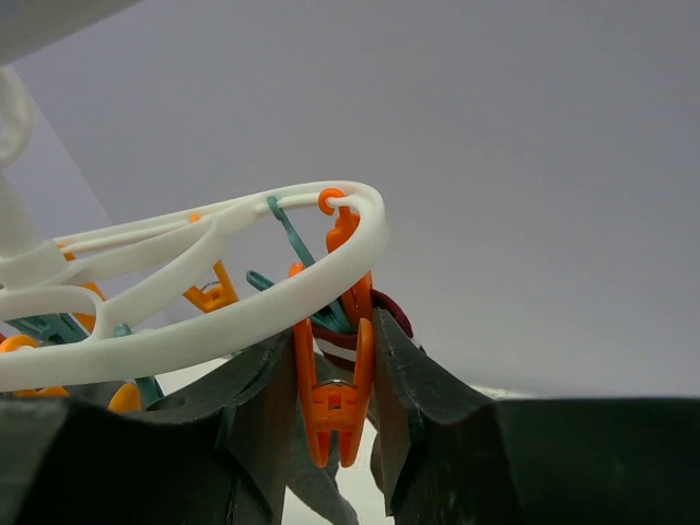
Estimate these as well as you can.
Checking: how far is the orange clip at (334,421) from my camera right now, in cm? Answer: around 13.5 centimetres
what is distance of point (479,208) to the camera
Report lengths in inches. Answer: around 17.8 inches
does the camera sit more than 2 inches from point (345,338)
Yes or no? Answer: yes
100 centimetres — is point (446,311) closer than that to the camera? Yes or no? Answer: yes
